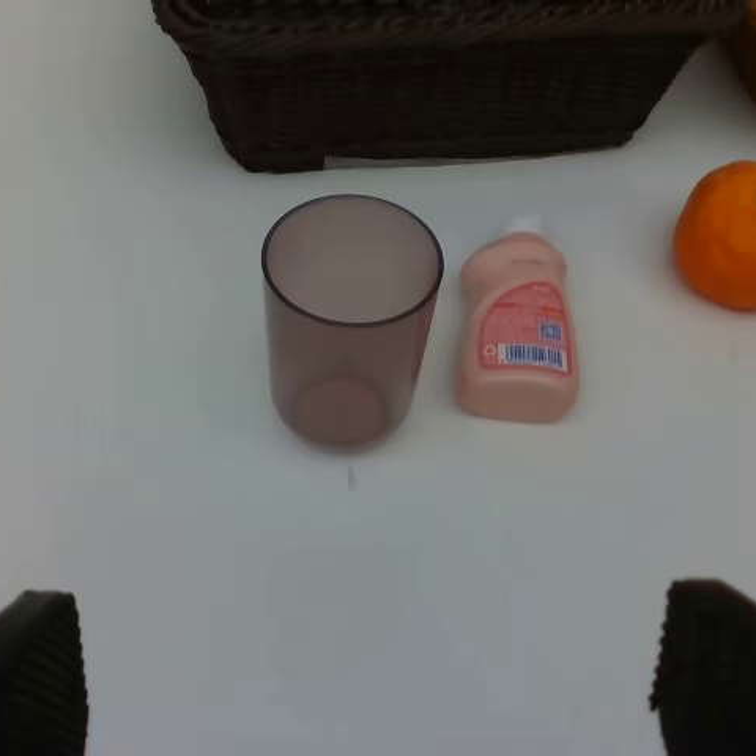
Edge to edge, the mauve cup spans 6.2 cm.
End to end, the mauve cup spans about 10.8 cm.
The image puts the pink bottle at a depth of 41.4 cm.
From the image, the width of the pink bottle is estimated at 4.6 cm.
